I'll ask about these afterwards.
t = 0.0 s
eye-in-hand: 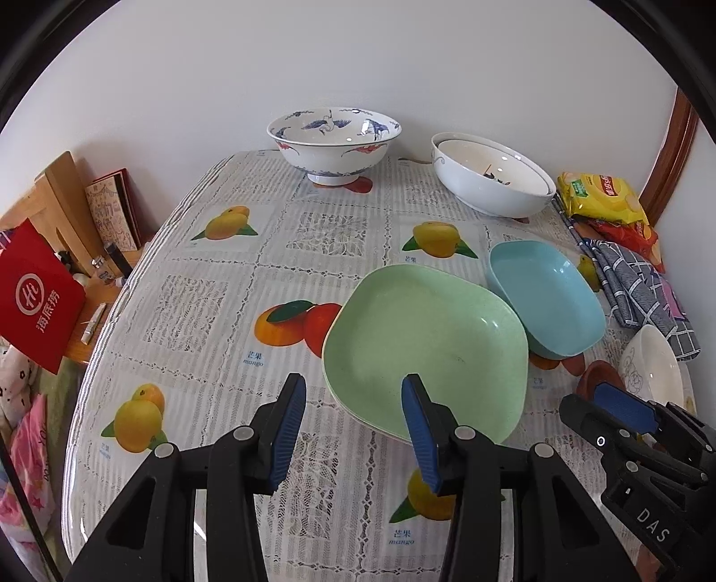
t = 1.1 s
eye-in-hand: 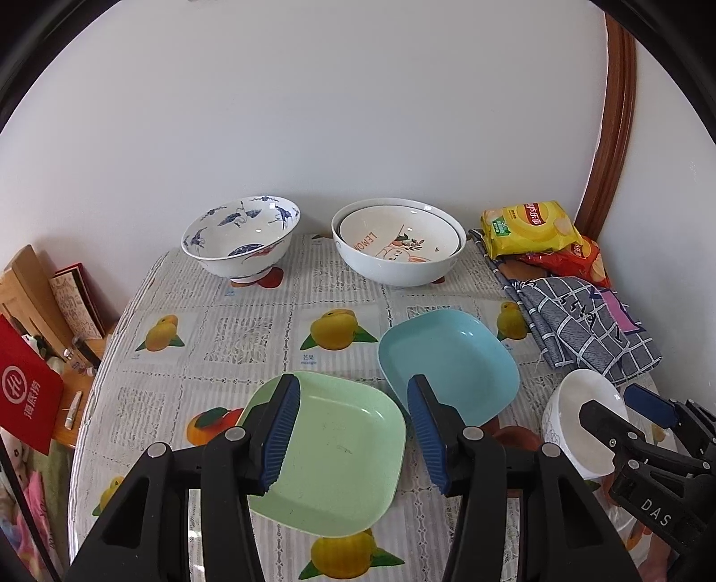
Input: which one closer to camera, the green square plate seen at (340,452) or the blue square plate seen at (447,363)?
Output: the green square plate
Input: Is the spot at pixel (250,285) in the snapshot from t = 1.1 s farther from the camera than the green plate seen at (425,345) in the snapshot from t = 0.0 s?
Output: yes
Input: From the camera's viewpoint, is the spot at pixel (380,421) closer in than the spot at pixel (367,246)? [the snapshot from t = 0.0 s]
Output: yes
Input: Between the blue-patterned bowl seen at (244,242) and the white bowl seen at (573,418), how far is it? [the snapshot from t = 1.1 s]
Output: 54.9 centimeters
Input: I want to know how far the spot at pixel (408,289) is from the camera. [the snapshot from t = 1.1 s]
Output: 38.4 centimeters
